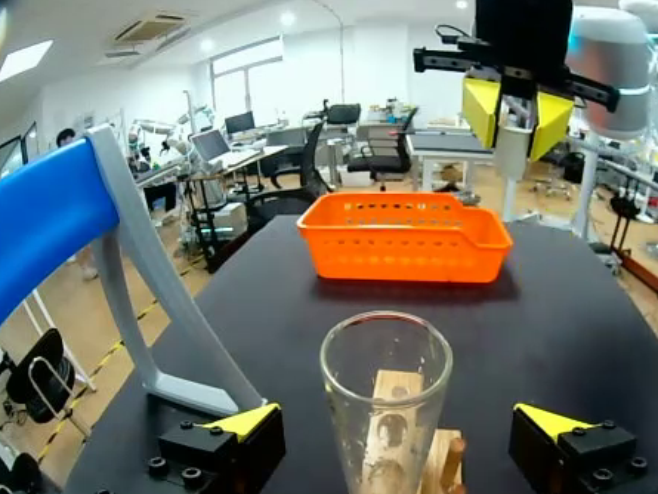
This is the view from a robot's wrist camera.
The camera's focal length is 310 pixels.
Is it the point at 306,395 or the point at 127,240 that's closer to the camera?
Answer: The point at 127,240 is closer to the camera.
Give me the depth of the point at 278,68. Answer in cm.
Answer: Estimated at 502.7 centimeters.
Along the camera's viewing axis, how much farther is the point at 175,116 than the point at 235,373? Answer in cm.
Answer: I'd say 467.5 centimeters.
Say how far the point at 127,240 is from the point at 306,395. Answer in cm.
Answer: Estimated: 21.3 centimeters.
